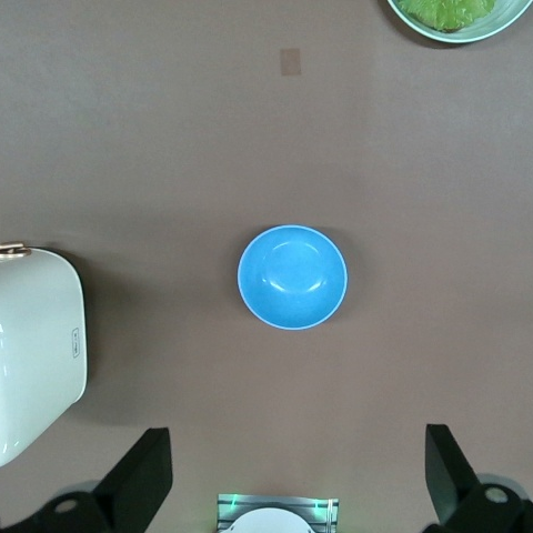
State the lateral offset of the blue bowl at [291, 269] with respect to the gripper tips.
3.8 cm to the left
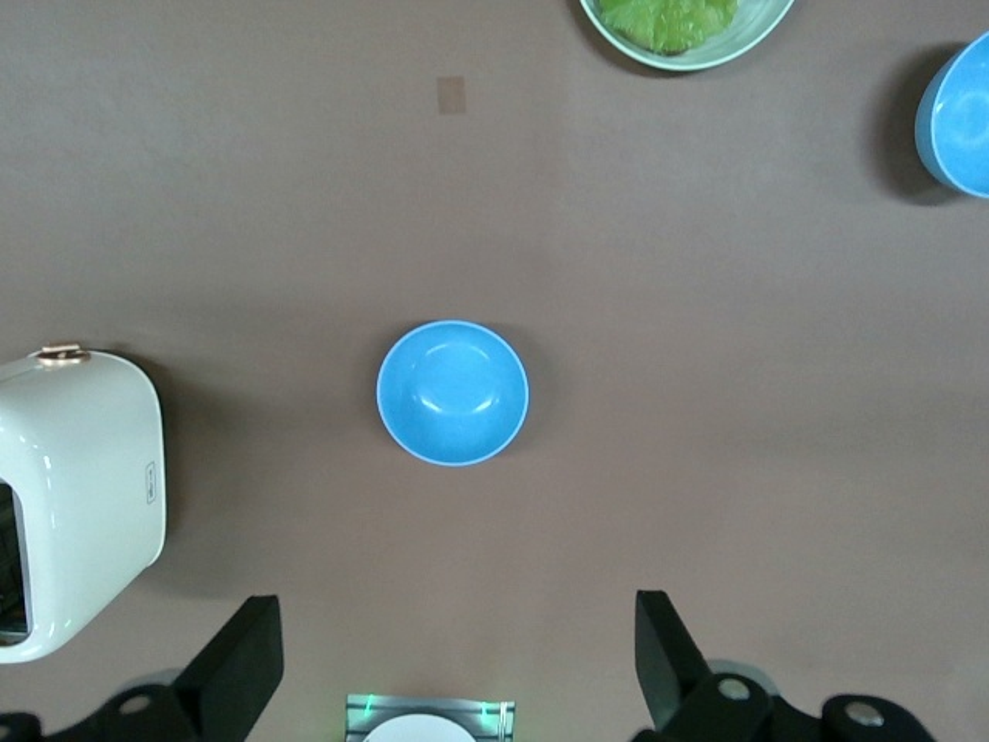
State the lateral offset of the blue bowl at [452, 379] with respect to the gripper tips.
3.5 cm to the left
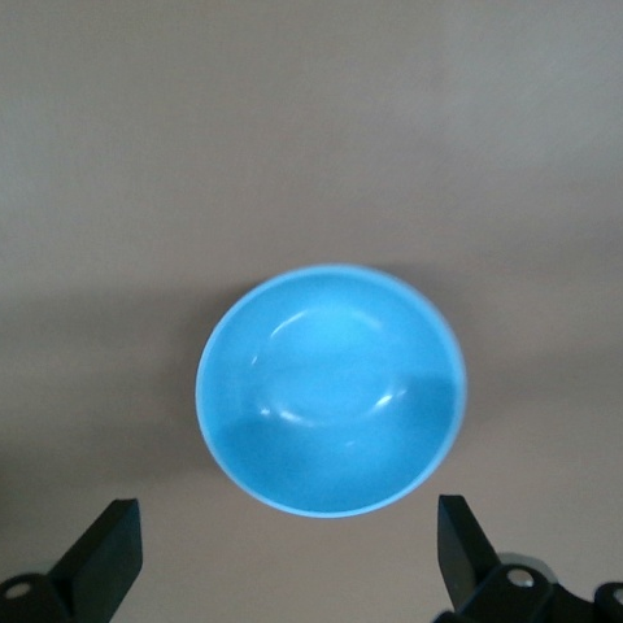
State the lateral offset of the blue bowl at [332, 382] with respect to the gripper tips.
1.6 cm to the right
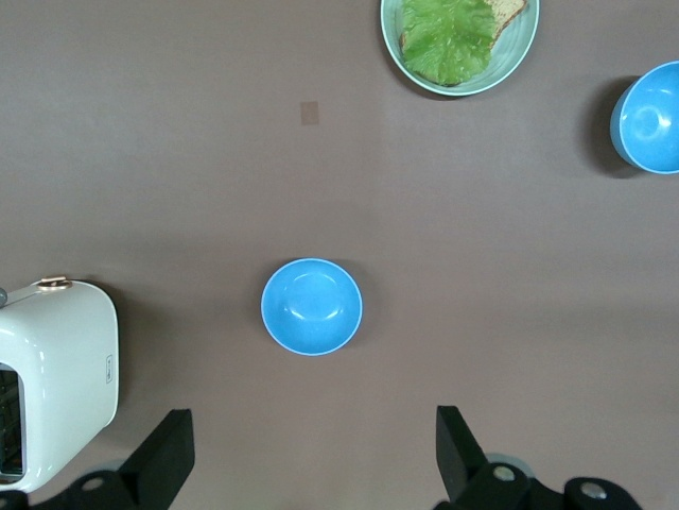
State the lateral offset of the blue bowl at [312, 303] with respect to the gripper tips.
3.4 cm to the left
